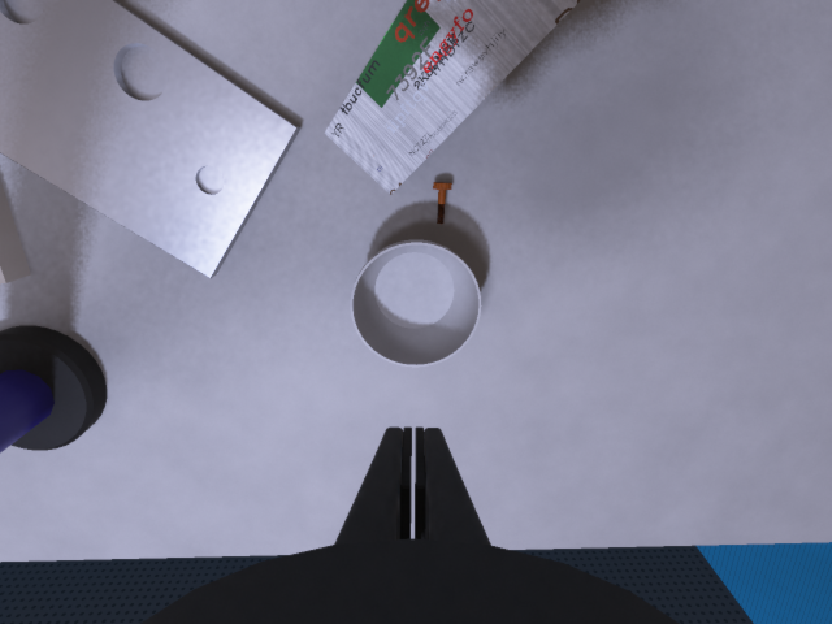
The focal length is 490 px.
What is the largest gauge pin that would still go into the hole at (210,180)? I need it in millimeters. 17 mm
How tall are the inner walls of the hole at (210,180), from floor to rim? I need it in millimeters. 5 mm
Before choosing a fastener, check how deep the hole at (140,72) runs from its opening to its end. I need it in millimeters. 8 mm
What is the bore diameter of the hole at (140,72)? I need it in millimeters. 30 mm
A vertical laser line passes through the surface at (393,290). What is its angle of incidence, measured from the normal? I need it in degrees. 0 deg
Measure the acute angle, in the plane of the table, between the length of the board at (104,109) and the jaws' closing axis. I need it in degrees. 34 deg
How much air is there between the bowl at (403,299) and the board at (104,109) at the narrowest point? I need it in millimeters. 80 mm
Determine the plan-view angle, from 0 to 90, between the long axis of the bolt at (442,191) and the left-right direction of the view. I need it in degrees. 87 deg
